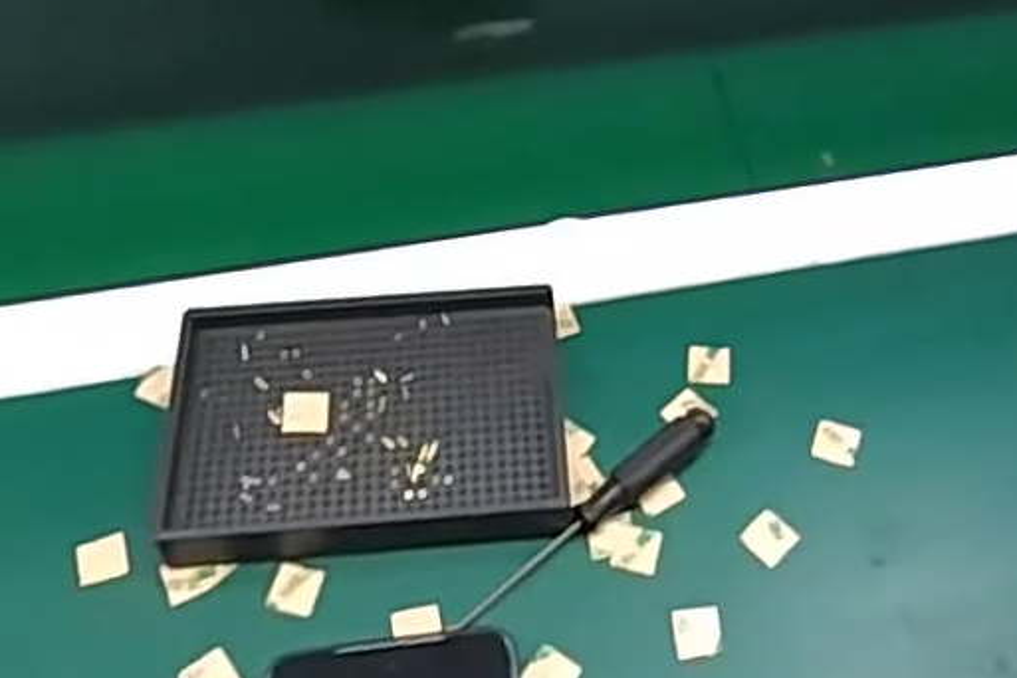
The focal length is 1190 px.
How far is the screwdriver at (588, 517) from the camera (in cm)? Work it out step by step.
Opposite edges: (453, 634), (714, 412)
Real size across the line of sight ~ 11.7 cm
Size in pixels = sqrt((714 - 453)**2 + (634 - 412)**2) = 343 px
Depth = focal length * real size / size in pixels = 1190 * 11.7 / 343 = 40.6 cm
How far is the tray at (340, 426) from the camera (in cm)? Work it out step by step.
Opposite edges: (165, 450), (565, 421)
Real size across the line of sight ~ 14.4 cm
Size in pixels = sqrt((565 - 165)**2 + (450 - 421)**2) = 401 px
Depth = focal length * real size / size in pixels = 1190 * 14.4 / 401 = 42.7 cm
